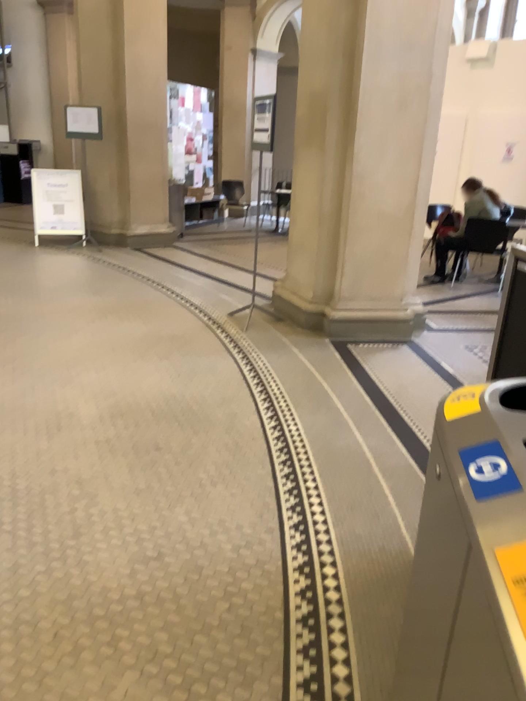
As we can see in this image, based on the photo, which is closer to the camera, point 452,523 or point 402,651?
point 452,523

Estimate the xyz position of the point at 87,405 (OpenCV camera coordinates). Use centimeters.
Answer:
(-102, 33, 336)

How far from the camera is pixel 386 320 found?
480 centimetres

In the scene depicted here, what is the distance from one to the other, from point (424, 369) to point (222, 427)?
1732 millimetres

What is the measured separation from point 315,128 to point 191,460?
9.91 ft

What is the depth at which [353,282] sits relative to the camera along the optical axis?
4.70m

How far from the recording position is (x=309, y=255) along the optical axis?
4.91m

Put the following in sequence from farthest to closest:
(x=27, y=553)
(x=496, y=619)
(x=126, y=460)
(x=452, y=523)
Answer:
(x=126, y=460) > (x=27, y=553) > (x=452, y=523) > (x=496, y=619)

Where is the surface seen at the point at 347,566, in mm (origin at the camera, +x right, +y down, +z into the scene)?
(311, 811, 2152)

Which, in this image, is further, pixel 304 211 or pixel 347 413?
pixel 304 211

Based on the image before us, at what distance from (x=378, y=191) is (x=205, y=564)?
10.8 feet

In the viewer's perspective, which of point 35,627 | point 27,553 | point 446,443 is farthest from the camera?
point 27,553

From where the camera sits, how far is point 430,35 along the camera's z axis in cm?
411

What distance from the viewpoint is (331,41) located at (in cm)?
436

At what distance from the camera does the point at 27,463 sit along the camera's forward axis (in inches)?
109

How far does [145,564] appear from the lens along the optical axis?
213 cm

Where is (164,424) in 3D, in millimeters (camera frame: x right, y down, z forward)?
(-547, 417, 3178)

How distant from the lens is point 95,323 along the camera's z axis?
476cm

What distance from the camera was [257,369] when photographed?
399 centimetres

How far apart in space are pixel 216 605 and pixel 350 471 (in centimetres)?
107

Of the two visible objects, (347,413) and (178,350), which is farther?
(178,350)

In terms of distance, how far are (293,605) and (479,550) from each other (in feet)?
4.50

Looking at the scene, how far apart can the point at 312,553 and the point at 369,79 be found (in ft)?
11.2
